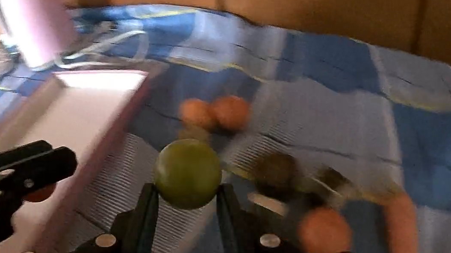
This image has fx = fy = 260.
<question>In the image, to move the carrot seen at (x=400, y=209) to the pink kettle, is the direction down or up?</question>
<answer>Up.</answer>
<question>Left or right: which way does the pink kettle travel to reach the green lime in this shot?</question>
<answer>Right.</answer>
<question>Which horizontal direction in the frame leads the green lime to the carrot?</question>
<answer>Right.</answer>
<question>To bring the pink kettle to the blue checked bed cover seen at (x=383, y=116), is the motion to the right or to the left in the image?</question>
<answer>Right.</answer>
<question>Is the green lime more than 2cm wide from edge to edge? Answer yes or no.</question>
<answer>Yes.</answer>
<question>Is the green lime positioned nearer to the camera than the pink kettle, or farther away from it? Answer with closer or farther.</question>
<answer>Closer.</answer>
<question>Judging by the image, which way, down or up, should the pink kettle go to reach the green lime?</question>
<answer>Down.</answer>
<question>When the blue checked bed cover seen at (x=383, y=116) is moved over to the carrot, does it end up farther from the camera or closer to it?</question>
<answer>Closer.</answer>
